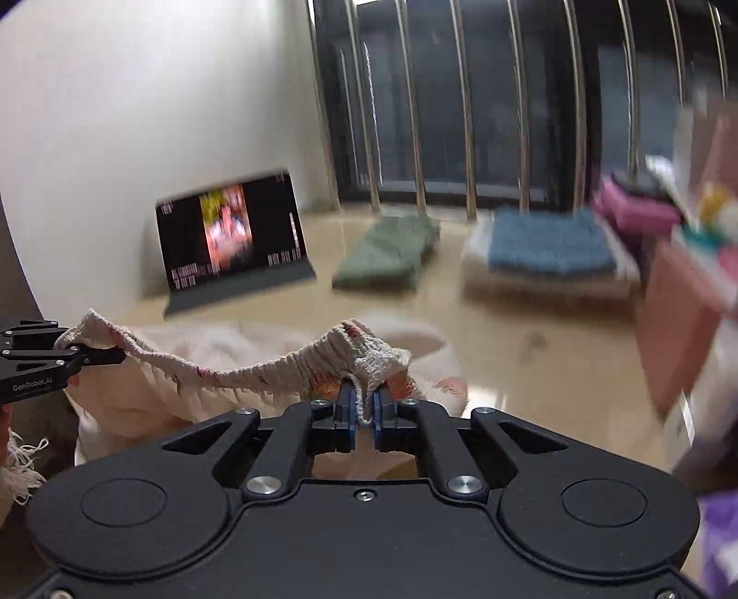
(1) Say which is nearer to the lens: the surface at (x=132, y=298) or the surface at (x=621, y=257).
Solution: Comparing how far the surface at (x=132, y=298) and the surface at (x=621, y=257) are from the camera, the nearer is the surface at (x=621, y=257).
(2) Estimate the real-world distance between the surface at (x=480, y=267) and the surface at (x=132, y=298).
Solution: Between the surface at (x=480, y=267) and the surface at (x=132, y=298), the distance is 27 inches.
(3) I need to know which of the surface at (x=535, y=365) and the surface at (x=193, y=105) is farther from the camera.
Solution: Comparing how far the surface at (x=535, y=365) and the surface at (x=193, y=105) are from the camera, the farther is the surface at (x=193, y=105).
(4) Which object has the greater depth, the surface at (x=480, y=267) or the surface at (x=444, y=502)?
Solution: Of the surface at (x=480, y=267) and the surface at (x=444, y=502), the one with the larger depth is the surface at (x=480, y=267).
